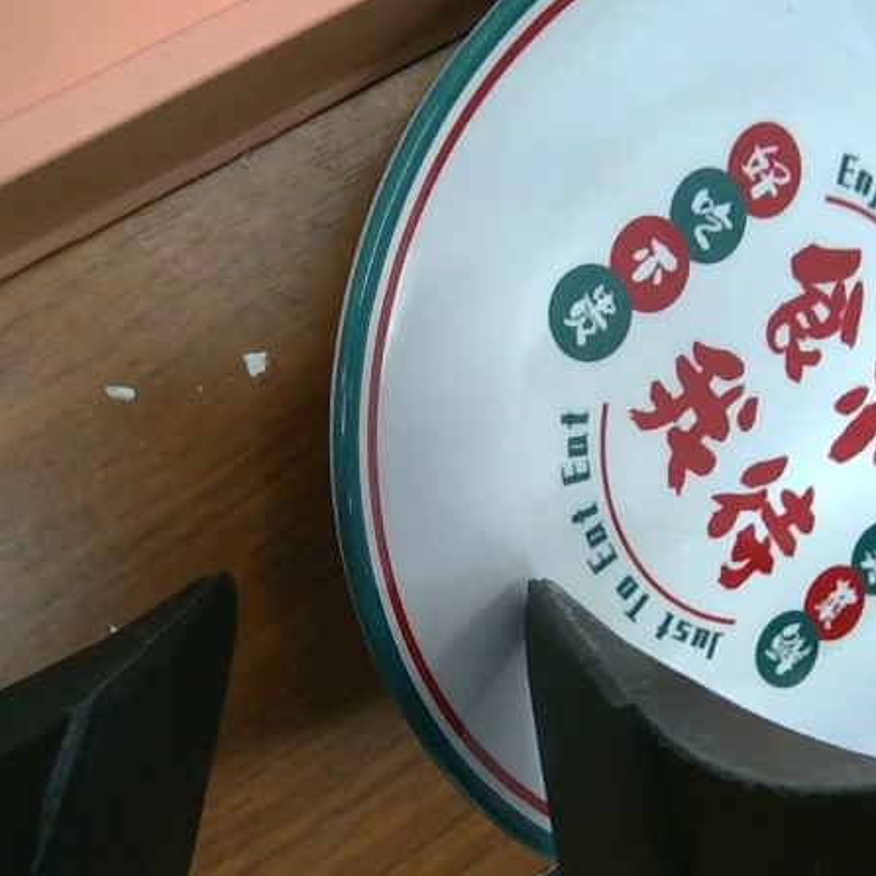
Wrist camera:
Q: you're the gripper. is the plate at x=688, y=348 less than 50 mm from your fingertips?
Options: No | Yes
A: No
